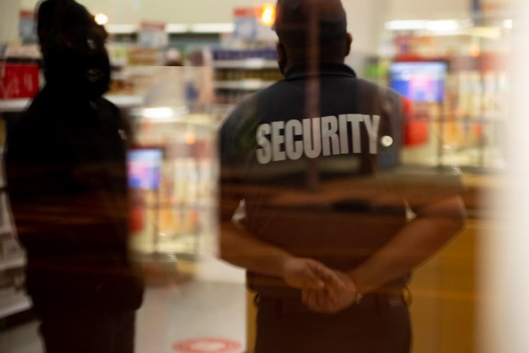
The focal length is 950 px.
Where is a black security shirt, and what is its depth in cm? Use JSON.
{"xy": [323, 169], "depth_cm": 216.2}
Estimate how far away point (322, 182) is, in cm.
216.6
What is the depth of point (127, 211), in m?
2.408
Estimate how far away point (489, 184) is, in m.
1.973
